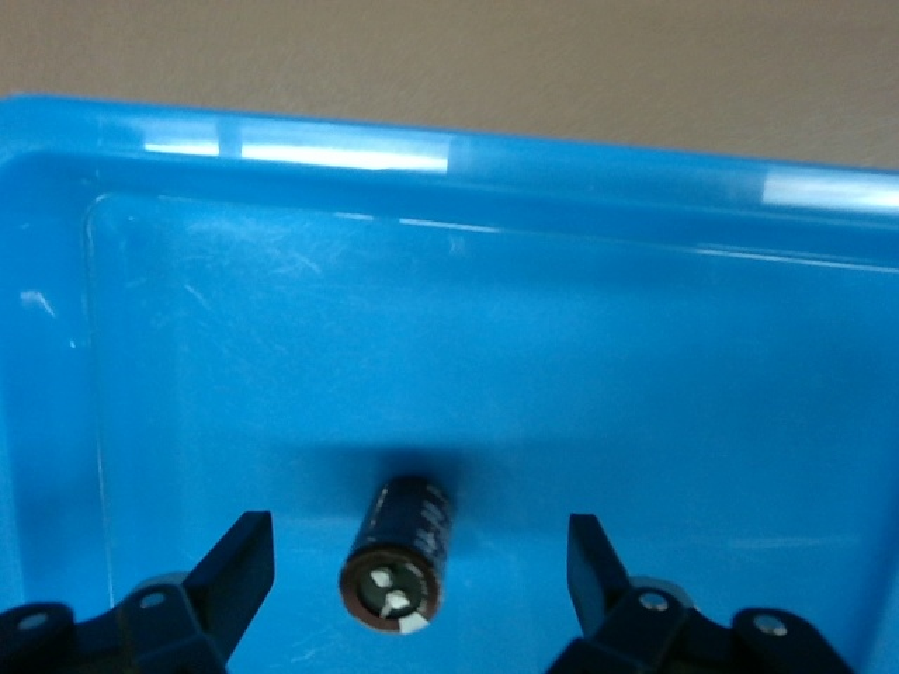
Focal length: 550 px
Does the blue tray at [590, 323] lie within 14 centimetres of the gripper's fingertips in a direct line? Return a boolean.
True
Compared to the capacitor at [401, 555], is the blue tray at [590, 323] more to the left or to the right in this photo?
Right.
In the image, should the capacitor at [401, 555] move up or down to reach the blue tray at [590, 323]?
Up.
